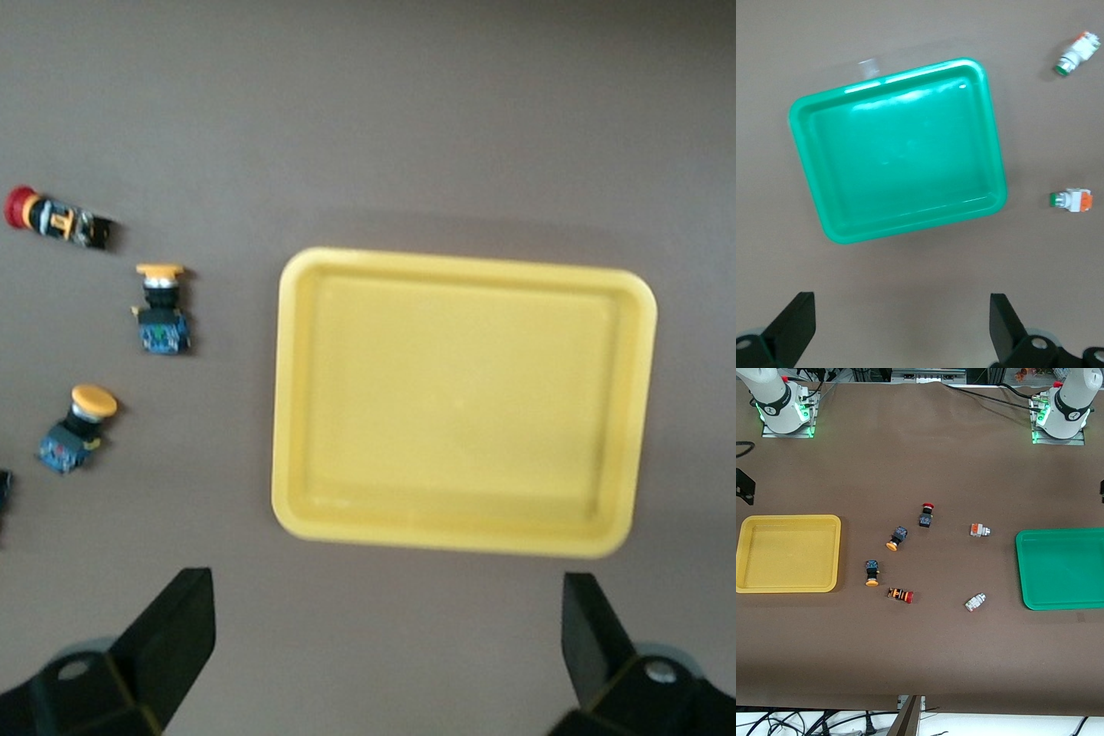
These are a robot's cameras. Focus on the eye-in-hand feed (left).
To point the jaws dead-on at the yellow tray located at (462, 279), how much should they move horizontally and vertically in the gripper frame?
right: 3.9cm, up: 9.8cm

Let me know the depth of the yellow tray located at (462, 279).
around 52.5cm

